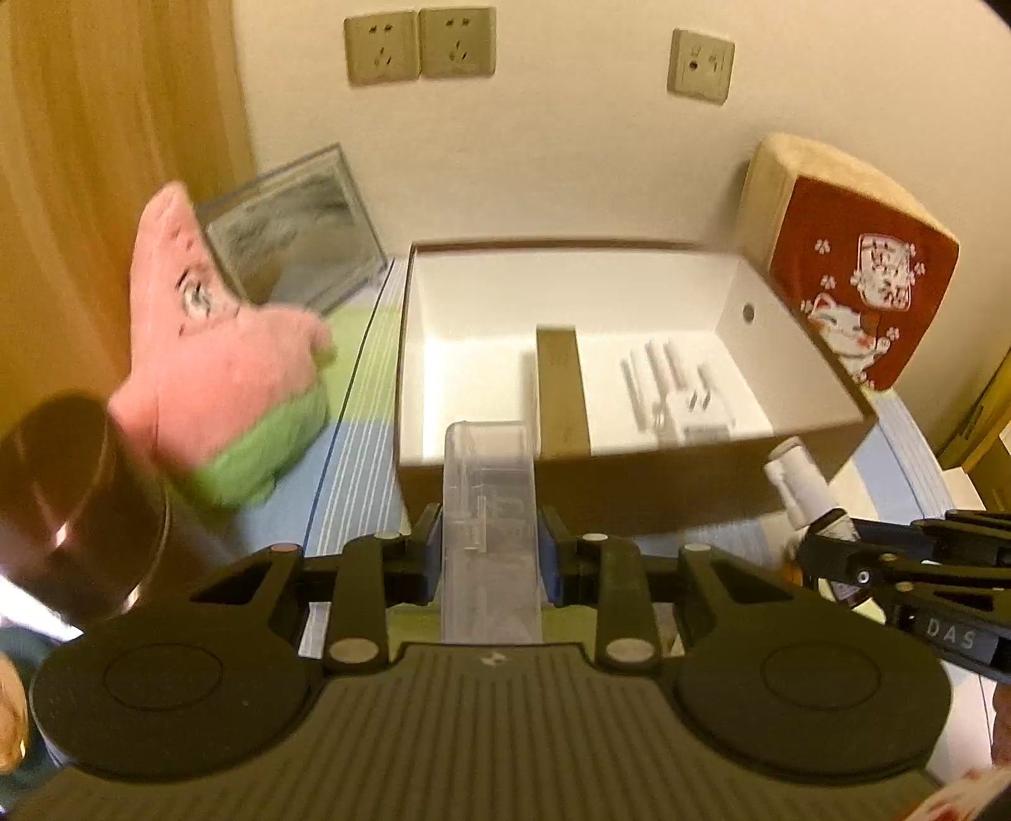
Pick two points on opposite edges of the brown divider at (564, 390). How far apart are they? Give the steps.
Actual size ≈ 3.6 cm
Edge pixels: (537, 392), (583, 389)
Apparent size = sqrt((583 - 537)^2 + (392 - 389)^2) = 46 px
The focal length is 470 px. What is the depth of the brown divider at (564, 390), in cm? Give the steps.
Distance from the camera = focal length * actual size / apparent size = 470 * 3.6 / 46 = 36.8 cm
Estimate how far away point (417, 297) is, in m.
0.416
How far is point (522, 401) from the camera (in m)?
0.431
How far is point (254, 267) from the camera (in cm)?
41.9
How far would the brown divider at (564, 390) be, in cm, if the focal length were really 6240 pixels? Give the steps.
Distance from the camera = focal length * actual size / apparent size = 6240 * 3.6 / 46 = 488.3 cm
